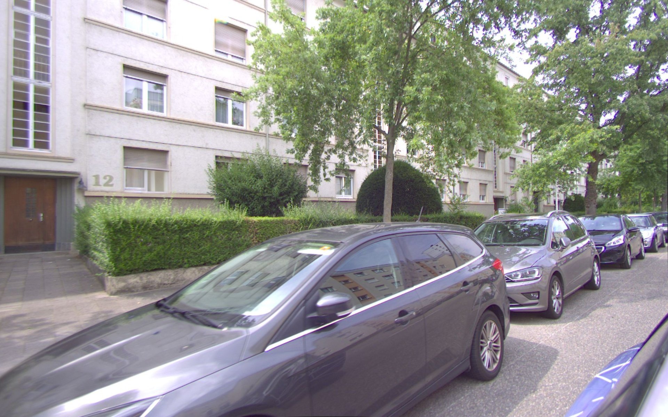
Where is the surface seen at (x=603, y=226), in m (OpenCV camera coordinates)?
(9.20, 0.69, 11.59)

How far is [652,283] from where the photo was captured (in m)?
6.99

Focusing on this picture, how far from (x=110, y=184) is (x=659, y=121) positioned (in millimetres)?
30566

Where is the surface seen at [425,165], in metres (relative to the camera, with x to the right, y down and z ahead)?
(3.65, -1.41, 13.13)

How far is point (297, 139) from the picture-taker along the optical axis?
1142cm

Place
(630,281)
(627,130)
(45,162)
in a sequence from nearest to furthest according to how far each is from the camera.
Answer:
(630,281), (45,162), (627,130)

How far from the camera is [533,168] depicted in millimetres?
20233

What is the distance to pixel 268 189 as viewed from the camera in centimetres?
1107

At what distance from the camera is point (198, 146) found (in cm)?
1483

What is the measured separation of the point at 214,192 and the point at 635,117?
1245 inches

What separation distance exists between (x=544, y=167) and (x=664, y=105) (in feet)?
42.3

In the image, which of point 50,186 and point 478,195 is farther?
point 478,195

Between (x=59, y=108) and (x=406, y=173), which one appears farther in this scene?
(x=406, y=173)

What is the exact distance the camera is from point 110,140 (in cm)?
1274

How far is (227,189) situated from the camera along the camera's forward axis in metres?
11.4

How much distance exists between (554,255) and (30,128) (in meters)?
15.3

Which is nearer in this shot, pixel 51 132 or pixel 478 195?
pixel 51 132

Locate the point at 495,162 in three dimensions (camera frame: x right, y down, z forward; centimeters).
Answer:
(1619, -398, 3371)

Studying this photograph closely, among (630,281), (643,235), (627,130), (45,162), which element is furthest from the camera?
(627,130)

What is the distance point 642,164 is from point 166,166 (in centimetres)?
4500

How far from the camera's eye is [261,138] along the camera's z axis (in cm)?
1682

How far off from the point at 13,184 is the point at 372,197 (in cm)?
1303

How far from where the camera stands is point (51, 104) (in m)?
12.0
